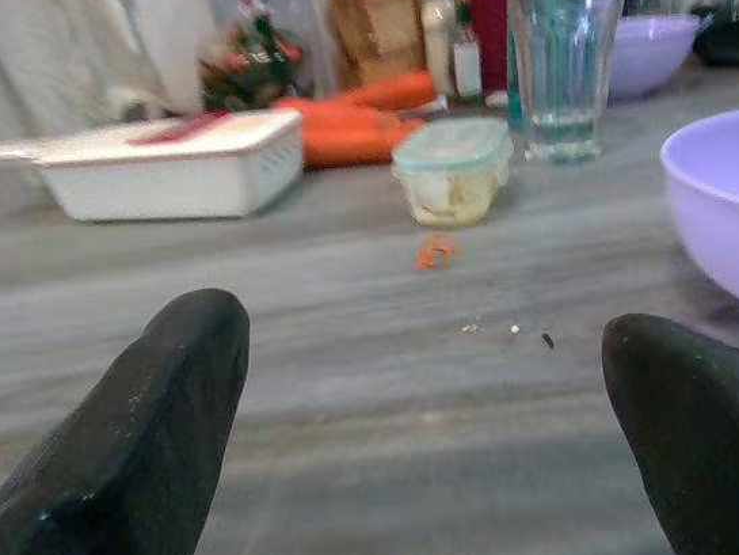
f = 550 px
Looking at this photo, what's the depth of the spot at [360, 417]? ~20.3 centimetres
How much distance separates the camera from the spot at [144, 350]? ~7.5 centimetres
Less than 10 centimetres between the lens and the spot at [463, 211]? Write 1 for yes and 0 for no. 0
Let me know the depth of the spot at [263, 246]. ~35.5 centimetres
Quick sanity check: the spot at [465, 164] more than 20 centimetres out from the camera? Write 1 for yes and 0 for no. 1
